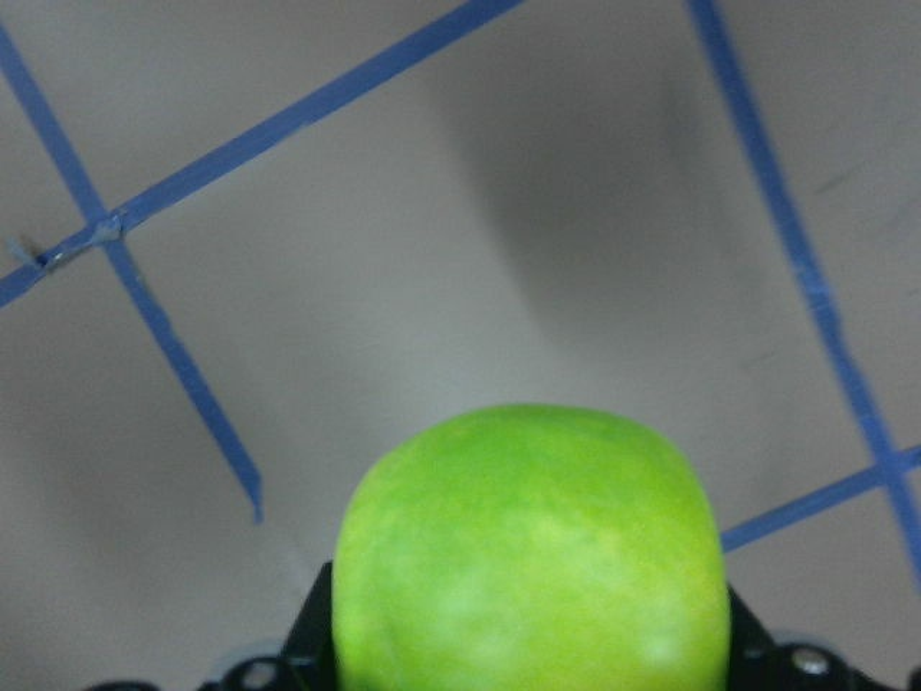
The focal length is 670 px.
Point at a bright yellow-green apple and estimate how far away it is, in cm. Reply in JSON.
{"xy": [528, 547], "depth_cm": 11.7}
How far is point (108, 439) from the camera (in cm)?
28.8
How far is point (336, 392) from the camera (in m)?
0.28
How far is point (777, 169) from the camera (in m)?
0.25
